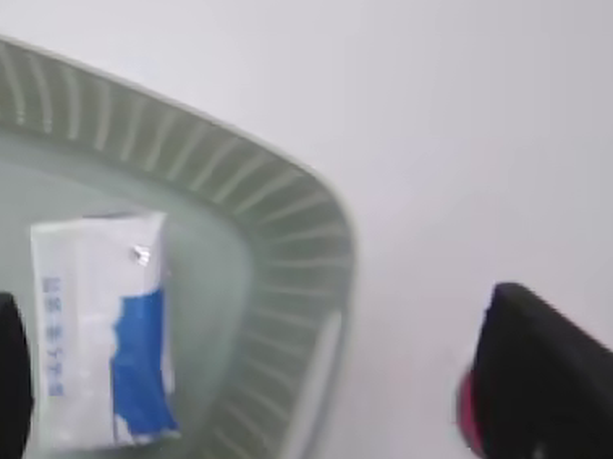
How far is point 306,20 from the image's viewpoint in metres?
0.358

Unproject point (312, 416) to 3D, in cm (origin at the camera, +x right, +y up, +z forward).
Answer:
(0.3, -8.0, 34.5)

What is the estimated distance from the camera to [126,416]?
0.901ft

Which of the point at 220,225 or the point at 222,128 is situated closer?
the point at 222,128

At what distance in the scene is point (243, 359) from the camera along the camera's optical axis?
335 mm

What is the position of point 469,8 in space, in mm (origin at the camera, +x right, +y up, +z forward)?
(77, 104, 375)

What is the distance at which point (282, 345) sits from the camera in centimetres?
31.1

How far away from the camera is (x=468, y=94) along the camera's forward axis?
370mm

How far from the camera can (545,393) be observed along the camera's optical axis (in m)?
0.100

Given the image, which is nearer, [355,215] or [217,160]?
[217,160]

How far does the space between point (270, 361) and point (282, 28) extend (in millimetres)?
149

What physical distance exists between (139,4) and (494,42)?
165 millimetres

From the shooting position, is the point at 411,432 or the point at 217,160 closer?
the point at 217,160

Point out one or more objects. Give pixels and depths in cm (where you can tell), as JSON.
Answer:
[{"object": "milk", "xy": [102, 328]}, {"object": "basket", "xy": [280, 249], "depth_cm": 32.6}]

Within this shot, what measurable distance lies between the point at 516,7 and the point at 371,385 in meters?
0.191

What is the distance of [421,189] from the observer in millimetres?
362

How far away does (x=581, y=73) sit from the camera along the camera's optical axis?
1.258ft

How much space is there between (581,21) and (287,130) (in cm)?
15.6
